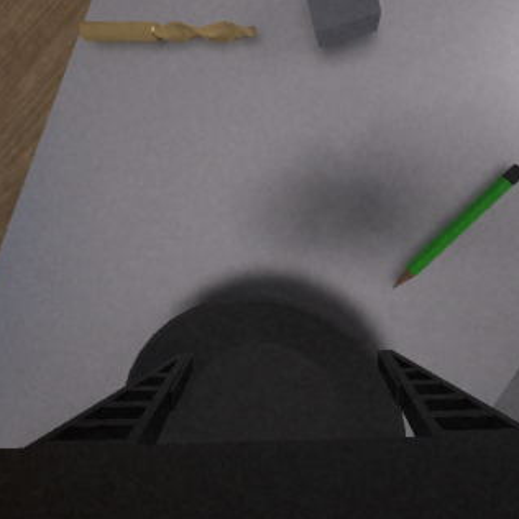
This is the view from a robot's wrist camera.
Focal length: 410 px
The in-plane displacement between the gripper axis and the pencil near <462, 222> amounts to 0.10m right and 0.05m up.
Aiming the tool tip at the drill bit near <163, 32> without moving forward requires 0.07m left and 0.15m up.
Along where the gripper points, the separation between its tips and the point at <4, 335> is 0.13m.
